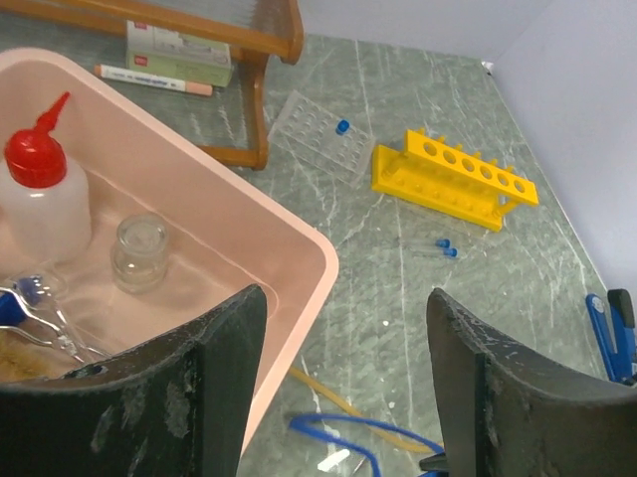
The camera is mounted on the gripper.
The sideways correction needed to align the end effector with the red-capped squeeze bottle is 22.2 cm to the left.
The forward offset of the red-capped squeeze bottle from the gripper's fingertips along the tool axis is 13.7 cm.
